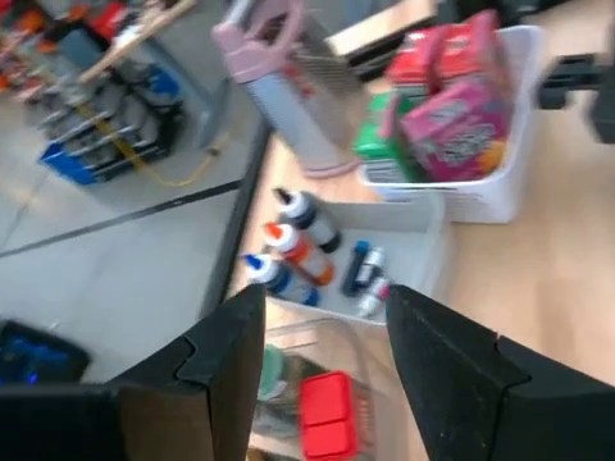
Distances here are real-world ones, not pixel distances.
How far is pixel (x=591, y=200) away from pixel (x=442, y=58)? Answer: 19 cm
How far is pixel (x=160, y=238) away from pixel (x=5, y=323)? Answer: 91 cm
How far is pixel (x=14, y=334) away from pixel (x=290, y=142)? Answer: 213 cm
